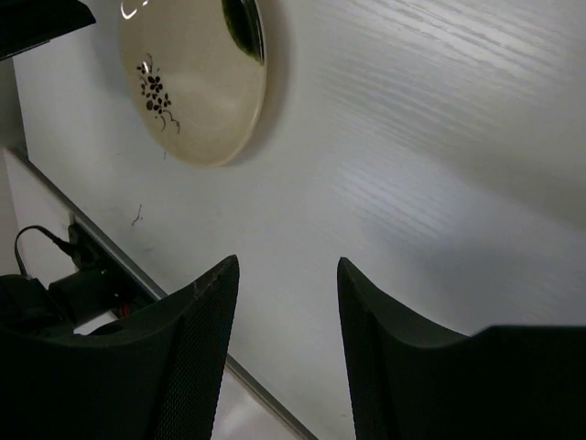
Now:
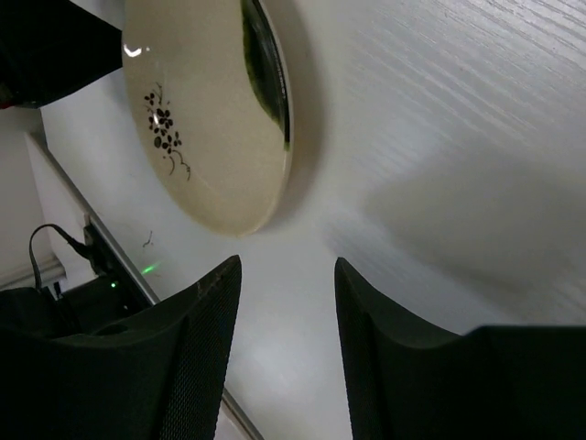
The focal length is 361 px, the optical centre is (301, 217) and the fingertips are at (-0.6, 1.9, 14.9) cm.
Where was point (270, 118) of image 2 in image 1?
[247, 55]
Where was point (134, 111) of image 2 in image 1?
[127, 81]
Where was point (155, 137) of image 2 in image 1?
[147, 101]
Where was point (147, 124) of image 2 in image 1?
[140, 90]
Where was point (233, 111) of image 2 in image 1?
[215, 60]
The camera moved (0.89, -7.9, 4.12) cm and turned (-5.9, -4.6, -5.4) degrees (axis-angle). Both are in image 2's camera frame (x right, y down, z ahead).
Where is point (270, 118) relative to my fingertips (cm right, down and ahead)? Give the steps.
In image 1: (247, 55)
Lens distortion: small
With the camera's turn undone = (247, 55) rotated by (5.9, 4.6, 5.4) degrees = (292, 6)
Parallax in y = 6 - 118 = -112 px
Pixels from centre = 6 - 217 = -211 px
Depth = (focal length × move down - pixels from centre × move ahead) / parallax = (361 × (-7.9) - (-211) × 4.12) / (-112) = (-2851.9 - (-869.32)) / (-112) = -1982.58 / (-112) = 17.7 cm
Right of the camera = (x - centre x) × depth / focal length = (270 - 301) × 17.7 / 361 = -1.5 cm
Down from the camera = (y - centre y) × depth / focal length = (118 - 217) × 17.7 / 361 = -4.9 cm
Offset = (right, down, depth) - fingertips = (-1.5, -4.9, 17.7) - (-0.6, 1.9, 14.9) = (-0.9, -6.8, 2.8) cm
Between the fingers? no
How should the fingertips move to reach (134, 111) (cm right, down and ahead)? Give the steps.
In image 1: (127, 81)
Lens distortion: small
With the camera's turn undone = (127, 81) rotated by (5.9, 4.6, 5.4) degrees = (170, 27)
Parallax in y = 27 - 111 = -84 px
Pixels from centre = 27 - 217 = -190 px
Depth = (focal length × move down - pixels from centre × move ahead) / parallax = (361 × (-7.9) - (-190) × 4.12) / (-84) = (-2851.9 - (-782.8)) / (-84) = -2069.1 / (-84) = 24.6 cm
Right of the camera = (x - centre x) × depth / focal length = (134 - 301) × 24.6 / 361 = -11.4 cm
Down from the camera = (y - centre y) × depth / focal length = (111 - 217) × 24.6 / 361 = -7.2 cm
Offset = (right, down, depth) - fingertips = (-11.4, -7.2, 24.6) - (-0.6, 1.9, 14.9) = (-10.8, -9.1, 9.7) cm
Between the fingers? no
